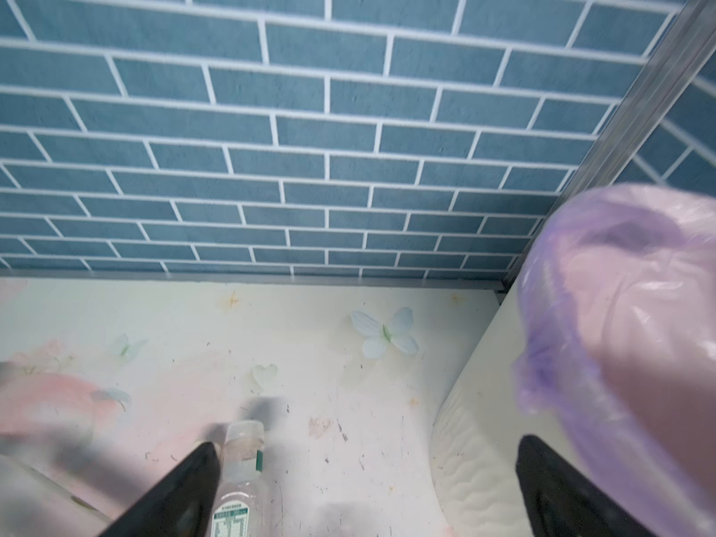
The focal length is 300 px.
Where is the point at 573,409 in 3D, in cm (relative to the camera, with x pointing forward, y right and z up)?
(12.9, 9.6, -5.8)

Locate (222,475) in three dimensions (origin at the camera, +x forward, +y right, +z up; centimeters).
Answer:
(30.9, -14.1, -20.1)

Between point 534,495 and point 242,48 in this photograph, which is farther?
point 242,48

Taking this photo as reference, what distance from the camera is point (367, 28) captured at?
0.307 metres

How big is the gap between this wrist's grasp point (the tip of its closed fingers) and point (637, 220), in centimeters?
28.3

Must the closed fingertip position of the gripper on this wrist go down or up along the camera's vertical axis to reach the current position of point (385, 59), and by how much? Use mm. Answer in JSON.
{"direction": "up", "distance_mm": 258}

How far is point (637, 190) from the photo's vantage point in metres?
0.226

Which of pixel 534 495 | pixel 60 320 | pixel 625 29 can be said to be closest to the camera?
pixel 534 495

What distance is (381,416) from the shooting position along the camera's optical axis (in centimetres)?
39.9

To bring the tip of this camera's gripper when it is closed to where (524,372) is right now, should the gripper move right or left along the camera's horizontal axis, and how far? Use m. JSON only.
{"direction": "right", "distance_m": 0.087}

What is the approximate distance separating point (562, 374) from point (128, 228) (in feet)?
1.863

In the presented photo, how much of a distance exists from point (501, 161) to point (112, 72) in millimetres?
460

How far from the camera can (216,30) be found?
0.998 ft

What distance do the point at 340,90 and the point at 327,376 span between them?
34.2cm

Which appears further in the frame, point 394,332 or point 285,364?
point 394,332

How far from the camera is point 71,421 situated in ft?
1.199

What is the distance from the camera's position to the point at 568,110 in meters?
0.368

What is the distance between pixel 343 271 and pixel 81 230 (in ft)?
1.345

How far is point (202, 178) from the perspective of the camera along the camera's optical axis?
41.6 centimetres

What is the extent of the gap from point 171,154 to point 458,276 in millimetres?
497

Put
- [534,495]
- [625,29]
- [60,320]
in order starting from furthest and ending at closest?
[60,320], [625,29], [534,495]

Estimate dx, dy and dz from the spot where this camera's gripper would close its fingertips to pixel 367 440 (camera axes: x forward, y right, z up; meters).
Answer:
(0.287, 0.012, -0.152)

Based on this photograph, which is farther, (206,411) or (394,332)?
(394,332)

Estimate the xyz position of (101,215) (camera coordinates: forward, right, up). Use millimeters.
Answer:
(455, -376, 72)

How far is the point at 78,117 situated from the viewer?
356 millimetres

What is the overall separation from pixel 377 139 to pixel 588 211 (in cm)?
25.2

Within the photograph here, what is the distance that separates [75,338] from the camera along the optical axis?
432 mm
